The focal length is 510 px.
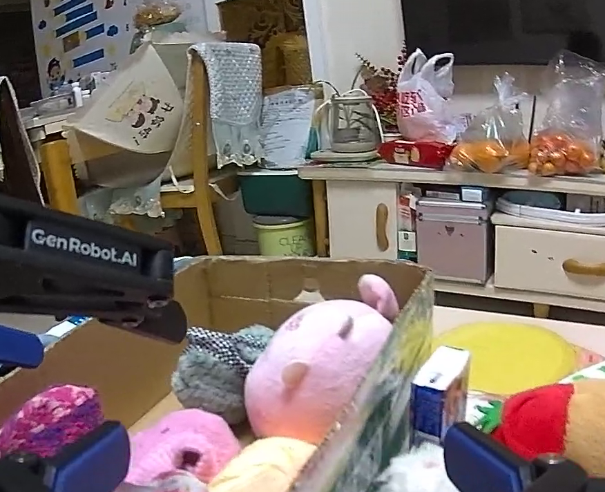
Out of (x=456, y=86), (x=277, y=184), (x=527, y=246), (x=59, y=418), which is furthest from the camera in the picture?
(x=277, y=184)

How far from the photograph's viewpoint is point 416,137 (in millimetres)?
1357

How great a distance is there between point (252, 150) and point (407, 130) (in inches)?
21.57

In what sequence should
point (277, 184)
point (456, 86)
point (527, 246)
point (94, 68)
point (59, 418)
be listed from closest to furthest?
point (59, 418)
point (527, 246)
point (456, 86)
point (277, 184)
point (94, 68)

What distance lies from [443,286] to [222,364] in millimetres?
1142

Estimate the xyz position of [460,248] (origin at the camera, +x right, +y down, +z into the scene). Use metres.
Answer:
(0.414, 0.001, 1.317)

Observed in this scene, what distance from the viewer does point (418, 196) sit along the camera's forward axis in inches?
54.69

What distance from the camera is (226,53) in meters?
1.548

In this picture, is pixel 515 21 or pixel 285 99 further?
pixel 285 99

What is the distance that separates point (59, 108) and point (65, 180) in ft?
1.118

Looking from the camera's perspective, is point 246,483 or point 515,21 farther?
point 515,21

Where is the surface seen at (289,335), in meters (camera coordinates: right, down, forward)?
(-0.007, 0.048, 0.277)

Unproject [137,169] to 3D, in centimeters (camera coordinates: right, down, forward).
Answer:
(-55.3, -26.5, 166.9)

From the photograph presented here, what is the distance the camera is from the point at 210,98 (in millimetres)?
1516

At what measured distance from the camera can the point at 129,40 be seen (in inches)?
83.06

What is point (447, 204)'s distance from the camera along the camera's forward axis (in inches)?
51.28

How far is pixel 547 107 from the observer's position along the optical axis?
1.189 m

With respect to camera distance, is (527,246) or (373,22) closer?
(527,246)

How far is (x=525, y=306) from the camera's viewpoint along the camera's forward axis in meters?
1.326

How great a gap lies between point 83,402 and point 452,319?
36.2cm

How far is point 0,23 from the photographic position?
3.402 metres

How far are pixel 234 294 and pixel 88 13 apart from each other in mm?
2348

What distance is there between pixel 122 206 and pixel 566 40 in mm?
1499
